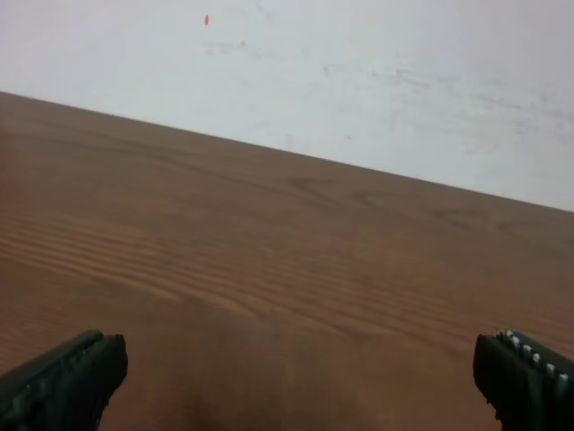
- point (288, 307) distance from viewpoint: 14 inches.
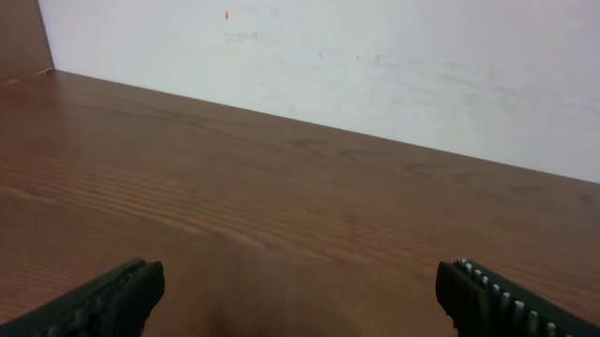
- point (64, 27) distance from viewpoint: 24 inches.
